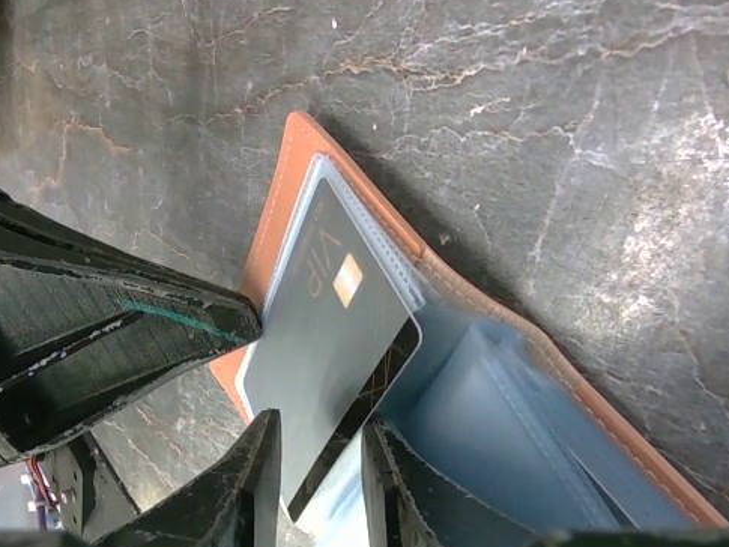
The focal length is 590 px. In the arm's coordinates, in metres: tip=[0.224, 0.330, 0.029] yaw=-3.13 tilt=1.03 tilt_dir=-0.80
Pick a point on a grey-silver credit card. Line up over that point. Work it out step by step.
Grey-silver credit card: pixel (341, 334)
Spot straight below the gripper: (330, 421)
Offset right in the picture ≈ 0.003 m
Offset up in the picture ≈ 0.023 m
Picture right, in the arm's axes = (cos(yaw), sin(yaw)) = (cos(-3.13), sin(-3.13)) = (-1.000, -0.012)
Picture up, in the arm's axes = (-sin(yaw), cos(yaw)) = (0.012, -1.000)
Move = offset right * picture right + offset up * picture up = 0.003 * (-1.000, -0.012) + 0.023 * (0.012, -1.000) = (-0.003, -0.023) m
New position = tip + move = (0.224, 0.330) + (-0.003, -0.023) = (0.221, 0.307) m
Distance to move = sqrt((-0.003)^2 + (-0.023)^2) = 0.023 m
Lined up before the move (within 0.02 m)? 0.023 >= 0.02, so no
